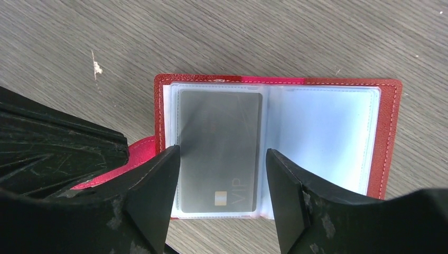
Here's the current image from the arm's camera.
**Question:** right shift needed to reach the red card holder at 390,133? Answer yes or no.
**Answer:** yes

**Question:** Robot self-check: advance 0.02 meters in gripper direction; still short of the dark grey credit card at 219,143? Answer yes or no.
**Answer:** no

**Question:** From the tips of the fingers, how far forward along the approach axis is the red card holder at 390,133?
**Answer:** around 0.011 meters

